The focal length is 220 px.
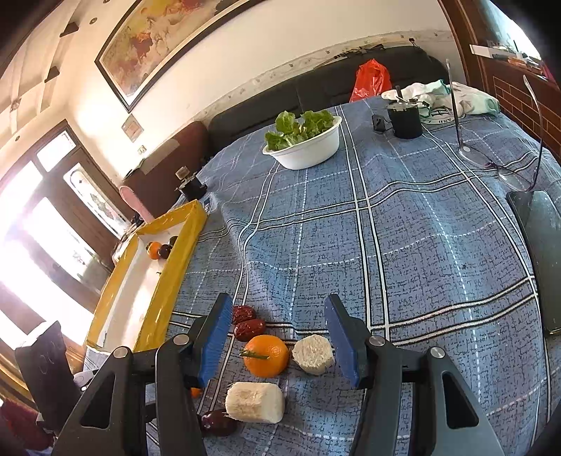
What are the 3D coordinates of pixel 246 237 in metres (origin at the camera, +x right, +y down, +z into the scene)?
(-0.040, -0.007, 0.283)

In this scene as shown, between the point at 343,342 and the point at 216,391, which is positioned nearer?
the point at 343,342

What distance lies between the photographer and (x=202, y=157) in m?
1.665

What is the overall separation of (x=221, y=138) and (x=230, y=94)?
1.333 ft

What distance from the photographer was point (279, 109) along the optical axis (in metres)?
1.322

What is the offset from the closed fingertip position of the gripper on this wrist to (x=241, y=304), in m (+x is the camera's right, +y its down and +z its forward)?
(-0.040, 0.033, 0.101)

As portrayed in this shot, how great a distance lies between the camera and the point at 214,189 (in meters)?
0.502

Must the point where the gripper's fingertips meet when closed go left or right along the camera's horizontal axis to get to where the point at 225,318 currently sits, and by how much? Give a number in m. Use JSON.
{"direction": "left", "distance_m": 0.027}

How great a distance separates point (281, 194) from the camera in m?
0.337

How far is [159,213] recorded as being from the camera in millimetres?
1354

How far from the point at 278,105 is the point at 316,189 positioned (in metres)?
1.347

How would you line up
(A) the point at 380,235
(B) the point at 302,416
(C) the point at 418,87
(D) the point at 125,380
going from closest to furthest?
(D) the point at 125,380
(B) the point at 302,416
(A) the point at 380,235
(C) the point at 418,87

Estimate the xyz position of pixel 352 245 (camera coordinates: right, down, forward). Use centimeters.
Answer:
(7.7, 0.3, 20.9)

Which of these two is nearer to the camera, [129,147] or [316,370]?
[316,370]

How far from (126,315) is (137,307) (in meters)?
0.042

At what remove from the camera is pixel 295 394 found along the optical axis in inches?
5.22

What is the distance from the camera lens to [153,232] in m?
0.476

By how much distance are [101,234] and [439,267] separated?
3.487m

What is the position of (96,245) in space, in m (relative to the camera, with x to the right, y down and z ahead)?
(-2.581, 0.039, 2.280)

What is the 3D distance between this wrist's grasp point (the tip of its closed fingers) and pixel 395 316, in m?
0.095

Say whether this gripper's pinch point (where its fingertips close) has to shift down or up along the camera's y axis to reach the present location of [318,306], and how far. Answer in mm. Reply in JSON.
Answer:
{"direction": "down", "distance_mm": 22}

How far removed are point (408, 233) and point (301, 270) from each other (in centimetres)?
11.6

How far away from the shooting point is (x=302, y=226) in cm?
26.5

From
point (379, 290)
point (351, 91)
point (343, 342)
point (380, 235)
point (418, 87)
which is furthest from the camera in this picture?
point (351, 91)

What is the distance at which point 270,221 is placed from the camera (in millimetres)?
303

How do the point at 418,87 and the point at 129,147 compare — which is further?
the point at 129,147

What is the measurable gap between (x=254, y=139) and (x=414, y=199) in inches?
22.45
